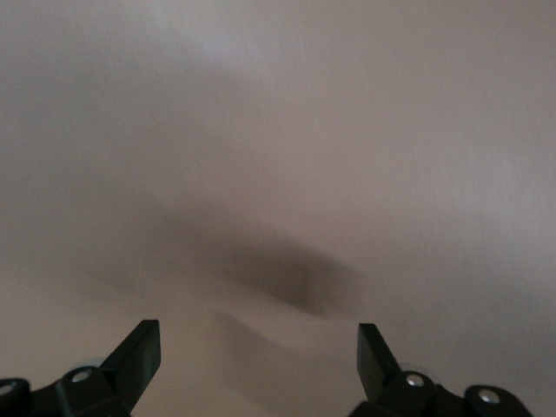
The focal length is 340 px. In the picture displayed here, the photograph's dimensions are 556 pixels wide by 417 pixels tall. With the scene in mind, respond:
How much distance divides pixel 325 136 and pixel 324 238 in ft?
0.167

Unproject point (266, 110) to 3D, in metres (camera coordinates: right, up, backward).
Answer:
(-0.007, 0.049, -0.164)

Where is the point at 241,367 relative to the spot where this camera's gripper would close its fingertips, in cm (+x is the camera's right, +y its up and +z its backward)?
(-1.2, -2.8, -3.0)

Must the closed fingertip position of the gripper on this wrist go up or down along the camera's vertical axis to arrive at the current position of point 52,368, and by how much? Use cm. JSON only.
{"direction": "down", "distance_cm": 3.6}

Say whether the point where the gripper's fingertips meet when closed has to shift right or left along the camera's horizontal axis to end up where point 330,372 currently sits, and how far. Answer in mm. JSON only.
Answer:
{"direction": "right", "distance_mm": 38}

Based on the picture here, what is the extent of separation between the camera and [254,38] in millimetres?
158

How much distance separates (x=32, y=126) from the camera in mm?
179

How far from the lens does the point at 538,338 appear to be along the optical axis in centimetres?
17.1

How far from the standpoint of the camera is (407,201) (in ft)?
0.539

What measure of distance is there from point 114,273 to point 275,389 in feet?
0.376

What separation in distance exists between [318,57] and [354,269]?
0.346 ft

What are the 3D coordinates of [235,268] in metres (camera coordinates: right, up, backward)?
(-0.024, -0.031, -0.182)

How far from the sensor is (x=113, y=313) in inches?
7.74

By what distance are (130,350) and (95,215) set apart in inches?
3.63

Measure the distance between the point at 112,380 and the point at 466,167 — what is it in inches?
6.72

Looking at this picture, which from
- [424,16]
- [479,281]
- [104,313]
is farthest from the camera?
[104,313]

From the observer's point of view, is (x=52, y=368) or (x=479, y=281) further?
(x=52, y=368)

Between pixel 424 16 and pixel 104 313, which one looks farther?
pixel 104 313

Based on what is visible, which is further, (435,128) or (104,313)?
(104,313)

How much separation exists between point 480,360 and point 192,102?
201 mm

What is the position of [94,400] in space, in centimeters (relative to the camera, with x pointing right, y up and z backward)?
(-5.3, -5.3, -9.5)

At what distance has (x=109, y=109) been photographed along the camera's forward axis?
0.173 meters

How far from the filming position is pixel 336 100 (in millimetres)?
159

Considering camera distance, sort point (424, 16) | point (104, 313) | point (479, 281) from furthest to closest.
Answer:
1. point (104, 313)
2. point (479, 281)
3. point (424, 16)

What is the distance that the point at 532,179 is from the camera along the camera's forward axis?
156mm

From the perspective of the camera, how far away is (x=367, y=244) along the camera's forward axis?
0.171m

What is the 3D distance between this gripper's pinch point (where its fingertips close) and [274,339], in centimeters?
2.6
